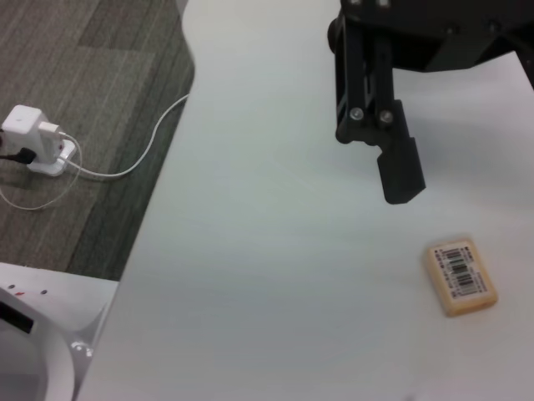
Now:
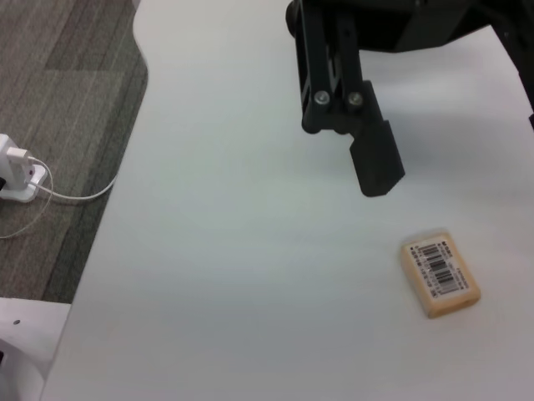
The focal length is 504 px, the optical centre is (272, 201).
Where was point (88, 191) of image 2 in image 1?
[114, 169]
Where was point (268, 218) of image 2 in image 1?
[301, 214]
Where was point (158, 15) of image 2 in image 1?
[205, 12]
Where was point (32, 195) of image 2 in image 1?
[61, 170]
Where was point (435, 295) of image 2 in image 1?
[455, 296]
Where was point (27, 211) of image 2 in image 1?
[55, 185]
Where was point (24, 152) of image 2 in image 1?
[56, 127]
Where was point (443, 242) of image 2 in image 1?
[466, 247]
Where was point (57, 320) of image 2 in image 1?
[83, 293]
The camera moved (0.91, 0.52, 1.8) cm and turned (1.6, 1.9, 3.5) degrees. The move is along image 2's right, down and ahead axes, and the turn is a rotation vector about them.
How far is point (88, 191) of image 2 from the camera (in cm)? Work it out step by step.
Match in image 1: (114, 169)
Lens distortion: small
With the camera's turn undone = (114, 169) rotated by (-1.6, -1.9, -3.5) degrees = (94, 193)
Parallax in x = 94 - 88 = 6 px, too small to triangulate
Depth ≈ 123.9 cm
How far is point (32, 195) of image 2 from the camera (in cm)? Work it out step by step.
Match in image 1: (61, 170)
Lens distortion: small
With the camera's turn undone = (61, 170) rotated by (-1.6, -1.9, -3.5) degrees = (40, 197)
Parallax in x = 40 - 32 = 8 px, too small to triangulate
Depth ≈ 122.3 cm
